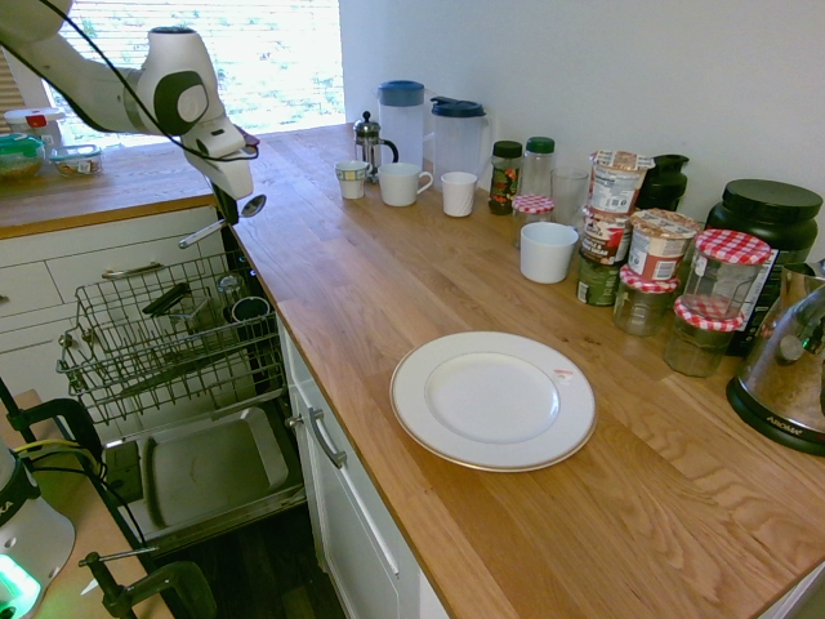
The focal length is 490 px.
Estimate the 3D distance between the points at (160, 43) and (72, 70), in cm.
12.2
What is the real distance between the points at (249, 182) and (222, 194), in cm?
9.4
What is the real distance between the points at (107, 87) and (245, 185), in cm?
23.3
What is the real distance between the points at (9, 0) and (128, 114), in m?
0.222
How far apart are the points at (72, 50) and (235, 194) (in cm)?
28.2
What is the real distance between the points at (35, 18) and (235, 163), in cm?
33.5
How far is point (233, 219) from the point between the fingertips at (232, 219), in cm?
1.1
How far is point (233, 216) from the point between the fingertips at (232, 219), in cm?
1.8
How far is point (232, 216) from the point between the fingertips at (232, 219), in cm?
2.0
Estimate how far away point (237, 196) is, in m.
0.854
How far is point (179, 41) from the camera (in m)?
0.725
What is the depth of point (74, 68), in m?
0.677
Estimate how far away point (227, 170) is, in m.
0.823
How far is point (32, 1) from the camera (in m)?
0.496
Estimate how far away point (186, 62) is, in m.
0.735
